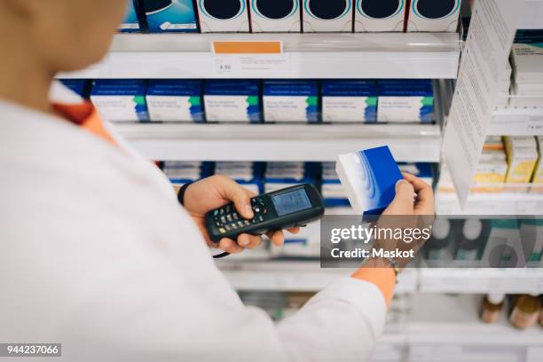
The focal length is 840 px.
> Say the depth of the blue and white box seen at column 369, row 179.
around 1.20m
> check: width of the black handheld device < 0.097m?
yes
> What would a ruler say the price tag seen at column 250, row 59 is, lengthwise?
around 0.10m
